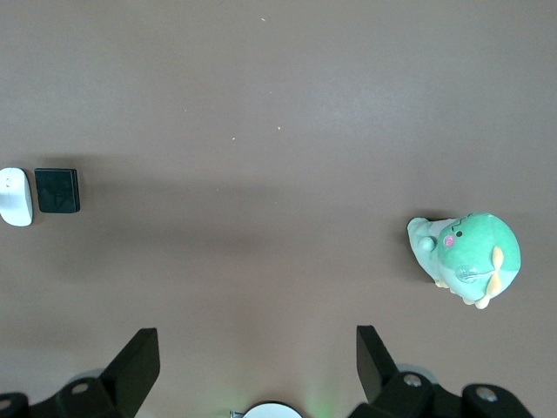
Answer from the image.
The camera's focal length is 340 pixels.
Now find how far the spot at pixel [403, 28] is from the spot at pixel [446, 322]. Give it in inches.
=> 21.1
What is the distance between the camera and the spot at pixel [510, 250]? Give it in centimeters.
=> 43.3
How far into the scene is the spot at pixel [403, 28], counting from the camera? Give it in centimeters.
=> 54.3
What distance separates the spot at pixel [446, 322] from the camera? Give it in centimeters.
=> 64.3
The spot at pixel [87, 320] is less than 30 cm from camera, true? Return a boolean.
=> false
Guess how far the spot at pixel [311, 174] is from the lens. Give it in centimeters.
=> 60.2
